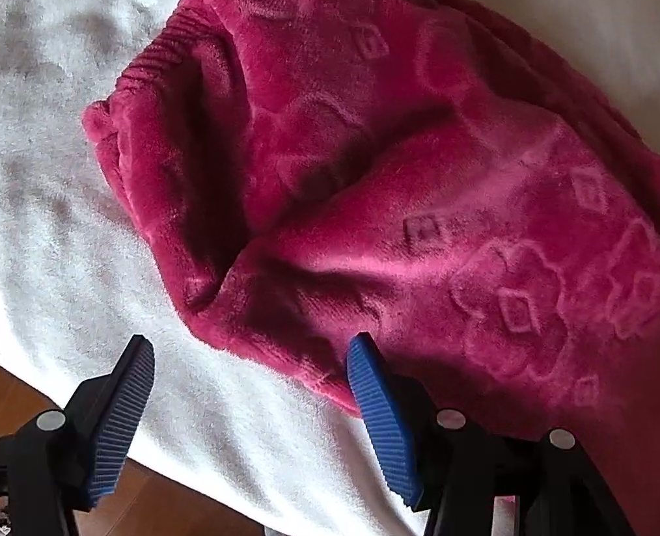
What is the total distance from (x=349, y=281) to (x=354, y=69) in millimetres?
96

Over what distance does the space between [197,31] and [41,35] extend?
14.8 centimetres

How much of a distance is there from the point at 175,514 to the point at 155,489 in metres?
0.083

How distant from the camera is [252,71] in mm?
163

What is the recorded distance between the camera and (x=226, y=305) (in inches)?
5.91

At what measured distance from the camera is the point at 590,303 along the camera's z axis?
20.3 centimetres

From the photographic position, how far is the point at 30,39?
0.636 ft

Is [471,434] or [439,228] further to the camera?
[439,228]

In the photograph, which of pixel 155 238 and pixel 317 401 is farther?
pixel 317 401

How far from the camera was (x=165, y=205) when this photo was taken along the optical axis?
0.165m

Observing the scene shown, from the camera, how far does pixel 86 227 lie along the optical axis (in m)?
0.201

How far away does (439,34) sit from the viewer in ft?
0.509

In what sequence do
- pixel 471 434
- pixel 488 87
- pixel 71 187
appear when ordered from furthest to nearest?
pixel 71 187
pixel 488 87
pixel 471 434

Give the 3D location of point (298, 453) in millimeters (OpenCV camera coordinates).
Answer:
(-14, 106, 215)

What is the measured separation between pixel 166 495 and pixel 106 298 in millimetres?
829

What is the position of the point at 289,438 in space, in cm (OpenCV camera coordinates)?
(-2.0, 9.7, 21.5)

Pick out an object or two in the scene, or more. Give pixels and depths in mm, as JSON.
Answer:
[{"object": "white blanket", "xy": [9, 121], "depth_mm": 189}, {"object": "pants", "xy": [419, 174], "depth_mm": 157}]

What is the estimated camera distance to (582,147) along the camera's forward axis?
18.6cm
